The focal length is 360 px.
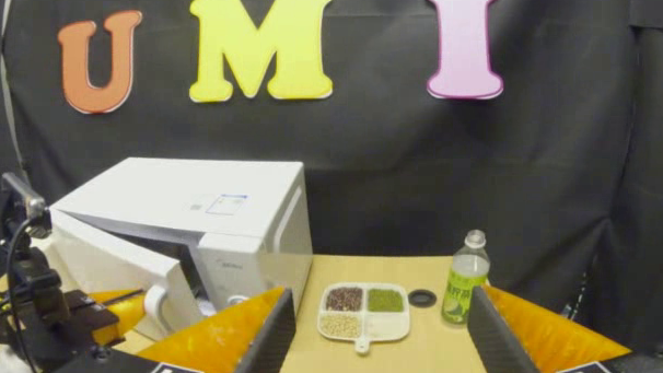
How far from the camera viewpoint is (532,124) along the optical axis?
678 mm

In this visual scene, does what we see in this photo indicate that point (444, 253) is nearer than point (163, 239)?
No

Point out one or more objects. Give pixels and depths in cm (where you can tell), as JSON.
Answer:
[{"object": "black ring", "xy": [422, 295]}, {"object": "green bottle", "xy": [466, 277], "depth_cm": 46.8}]

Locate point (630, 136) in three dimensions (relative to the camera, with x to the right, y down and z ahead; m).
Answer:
(0.723, -0.123, 0.612)

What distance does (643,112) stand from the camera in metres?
0.55

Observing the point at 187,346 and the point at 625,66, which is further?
the point at 625,66

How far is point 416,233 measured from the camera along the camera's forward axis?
0.83 metres

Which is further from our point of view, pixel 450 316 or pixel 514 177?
pixel 514 177

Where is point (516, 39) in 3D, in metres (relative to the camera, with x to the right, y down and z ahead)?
(0.393, -0.353, 0.611)

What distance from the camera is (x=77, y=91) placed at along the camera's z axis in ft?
2.65

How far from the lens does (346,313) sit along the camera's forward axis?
58.7cm

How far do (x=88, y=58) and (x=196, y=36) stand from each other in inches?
15.37

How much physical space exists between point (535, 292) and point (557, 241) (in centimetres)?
20.6

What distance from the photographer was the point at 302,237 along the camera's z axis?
0.65 meters

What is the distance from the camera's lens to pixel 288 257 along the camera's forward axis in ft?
1.78

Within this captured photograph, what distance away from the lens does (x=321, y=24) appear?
27.50 inches

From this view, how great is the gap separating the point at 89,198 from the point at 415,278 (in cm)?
64.6

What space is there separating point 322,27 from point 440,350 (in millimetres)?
757
